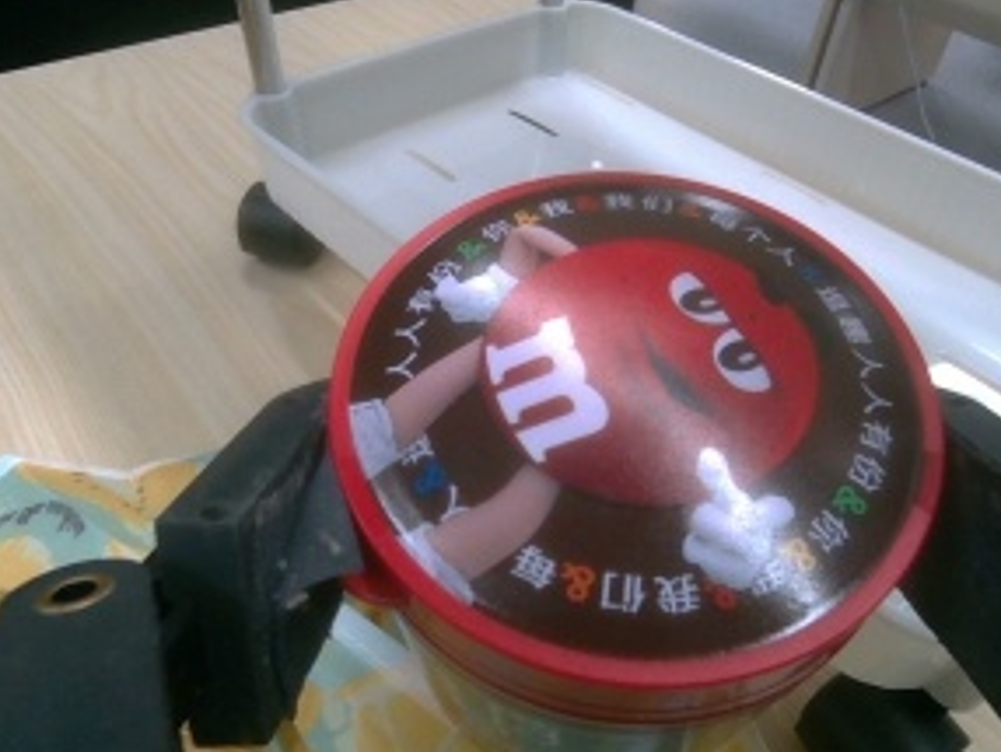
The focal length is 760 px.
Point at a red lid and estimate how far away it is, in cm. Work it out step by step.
Pixel: (635, 421)
Endpoints: (334, 449), (939, 449)
Size in pixels = 939 - 334 = 605 px
True size ≈ 6.3 cm
Depth = focal length · true size / size in pixels = 760 · 6.3 / 605 = 7.9 cm
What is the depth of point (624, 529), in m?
0.072
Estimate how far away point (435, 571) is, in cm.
7.0
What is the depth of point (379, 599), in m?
0.075
